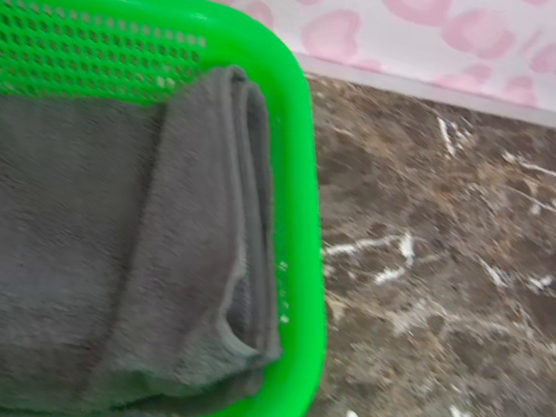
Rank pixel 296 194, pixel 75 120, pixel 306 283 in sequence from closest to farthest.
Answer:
1. pixel 306 283
2. pixel 296 194
3. pixel 75 120

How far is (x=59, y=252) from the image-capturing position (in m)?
0.282

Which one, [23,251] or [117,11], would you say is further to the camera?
[117,11]

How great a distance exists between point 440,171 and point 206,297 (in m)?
0.275

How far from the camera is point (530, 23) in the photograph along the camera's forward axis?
1.471ft

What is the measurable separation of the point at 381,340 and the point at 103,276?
202 millimetres

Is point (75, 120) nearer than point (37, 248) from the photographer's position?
No

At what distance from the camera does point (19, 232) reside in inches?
11.02

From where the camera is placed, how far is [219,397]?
0.832 feet

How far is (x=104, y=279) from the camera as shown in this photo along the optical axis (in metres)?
0.286

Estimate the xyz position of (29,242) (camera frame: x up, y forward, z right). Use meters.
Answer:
(-0.019, 0.279, -0.141)

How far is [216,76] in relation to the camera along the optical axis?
0.309 metres

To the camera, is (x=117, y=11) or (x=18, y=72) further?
(x=18, y=72)

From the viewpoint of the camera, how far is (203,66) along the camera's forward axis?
34.0 centimetres

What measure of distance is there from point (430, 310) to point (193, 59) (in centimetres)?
25.4

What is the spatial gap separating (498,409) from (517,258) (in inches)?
5.18

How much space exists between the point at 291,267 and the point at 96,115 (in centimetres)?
17.5

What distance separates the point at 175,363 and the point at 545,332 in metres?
0.320

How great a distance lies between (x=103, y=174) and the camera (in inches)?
12.55

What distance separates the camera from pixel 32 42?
0.323m

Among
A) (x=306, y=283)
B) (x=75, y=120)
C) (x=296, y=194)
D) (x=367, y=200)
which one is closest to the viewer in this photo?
(x=306, y=283)

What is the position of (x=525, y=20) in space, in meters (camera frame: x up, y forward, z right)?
(0.163, 0.447, 0.233)

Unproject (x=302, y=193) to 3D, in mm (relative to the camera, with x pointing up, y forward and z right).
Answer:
(7, 273, 14)
